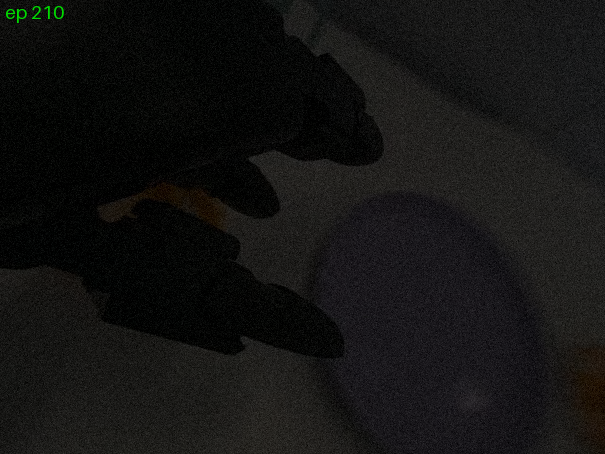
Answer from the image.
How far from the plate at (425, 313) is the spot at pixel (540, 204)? 31.5 centimeters.
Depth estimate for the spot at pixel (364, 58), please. 45.1 centimeters.
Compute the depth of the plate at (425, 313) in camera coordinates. 31.7 centimeters.
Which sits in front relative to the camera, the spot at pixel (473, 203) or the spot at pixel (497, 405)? The spot at pixel (497, 405).
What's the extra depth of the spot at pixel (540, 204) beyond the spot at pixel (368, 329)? 23.1 centimeters.
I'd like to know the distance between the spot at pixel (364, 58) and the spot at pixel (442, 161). 15.8 centimeters.
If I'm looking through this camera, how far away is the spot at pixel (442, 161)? 44.1 centimeters.
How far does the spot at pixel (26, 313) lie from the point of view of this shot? 19.2 centimeters.
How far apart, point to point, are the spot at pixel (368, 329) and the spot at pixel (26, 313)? 21.5 centimeters.
